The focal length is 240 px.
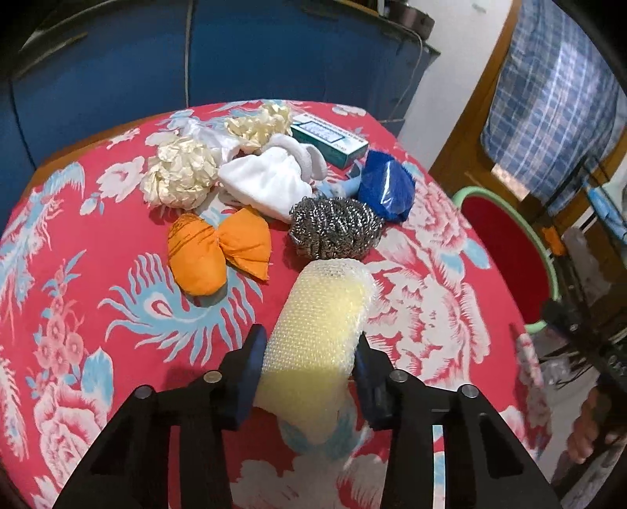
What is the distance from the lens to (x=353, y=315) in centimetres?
10.7

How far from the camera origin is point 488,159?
957 millimetres

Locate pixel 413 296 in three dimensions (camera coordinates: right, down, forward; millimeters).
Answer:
(75, 21, 163)

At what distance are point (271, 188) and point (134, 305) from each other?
0.387 ft

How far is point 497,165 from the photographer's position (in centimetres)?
93.3

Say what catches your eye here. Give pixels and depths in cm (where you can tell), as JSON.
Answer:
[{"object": "desk", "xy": [98, 273]}, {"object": "steel scourer", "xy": [336, 226], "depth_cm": 13.1}]

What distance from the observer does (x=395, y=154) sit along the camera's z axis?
0.273 metres

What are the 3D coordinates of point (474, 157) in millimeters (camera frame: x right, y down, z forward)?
(925, -616, 1010)

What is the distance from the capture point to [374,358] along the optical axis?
9.3 centimetres

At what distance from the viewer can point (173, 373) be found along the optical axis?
0.358 feet

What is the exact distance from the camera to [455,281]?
179mm

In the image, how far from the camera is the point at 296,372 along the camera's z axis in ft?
0.314

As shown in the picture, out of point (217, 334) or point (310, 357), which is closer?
point (310, 357)

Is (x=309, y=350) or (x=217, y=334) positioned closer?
(x=309, y=350)

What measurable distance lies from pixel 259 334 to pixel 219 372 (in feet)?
0.099

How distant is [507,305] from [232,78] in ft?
2.203

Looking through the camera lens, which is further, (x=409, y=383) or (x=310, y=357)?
(x=310, y=357)
